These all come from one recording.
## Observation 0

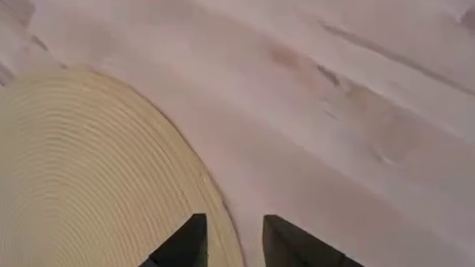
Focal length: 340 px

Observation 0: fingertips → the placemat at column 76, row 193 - 21.2 cm
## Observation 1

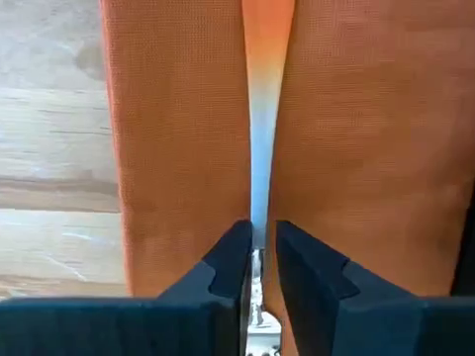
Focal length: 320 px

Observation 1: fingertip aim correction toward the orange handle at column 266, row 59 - 0.2 cm to the left / 5.7 cm up
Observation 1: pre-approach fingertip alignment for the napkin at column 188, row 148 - 2.6 cm to the left / 3.1 cm up
